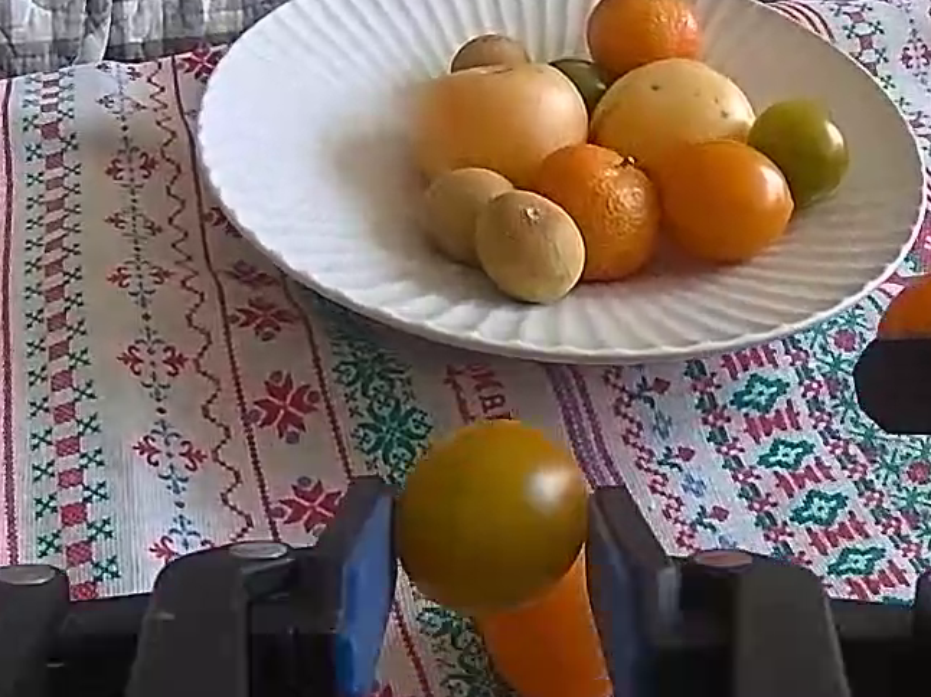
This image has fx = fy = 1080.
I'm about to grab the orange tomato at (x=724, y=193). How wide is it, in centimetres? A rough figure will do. 4
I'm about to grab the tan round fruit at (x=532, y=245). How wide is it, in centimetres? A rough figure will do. 3
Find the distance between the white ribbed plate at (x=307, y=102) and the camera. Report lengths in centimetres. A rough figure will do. 33
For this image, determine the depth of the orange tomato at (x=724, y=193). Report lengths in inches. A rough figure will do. 11
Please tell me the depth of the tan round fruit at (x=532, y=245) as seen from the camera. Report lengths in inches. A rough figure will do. 10
